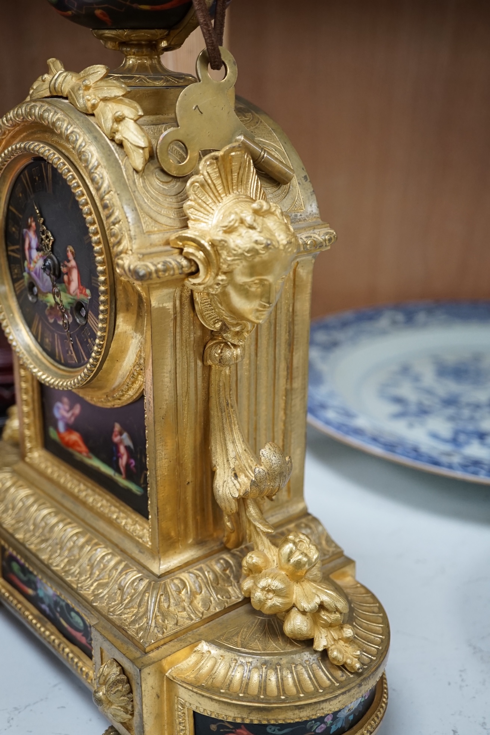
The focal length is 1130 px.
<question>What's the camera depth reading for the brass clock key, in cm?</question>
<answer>42.4 centimetres, roughly.</answer>
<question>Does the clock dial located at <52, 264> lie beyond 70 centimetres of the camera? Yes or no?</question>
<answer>no</answer>
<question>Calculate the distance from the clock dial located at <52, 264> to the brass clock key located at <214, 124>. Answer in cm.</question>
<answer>It comes to 9.0 centimetres.</answer>
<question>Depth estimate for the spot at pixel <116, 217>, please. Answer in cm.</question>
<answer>I'd say 40.9 centimetres.</answer>
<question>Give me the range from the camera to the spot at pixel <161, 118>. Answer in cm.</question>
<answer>It's 42.9 centimetres away.</answer>
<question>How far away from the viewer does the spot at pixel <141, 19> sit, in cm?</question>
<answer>Estimated at 42.7 centimetres.</answer>
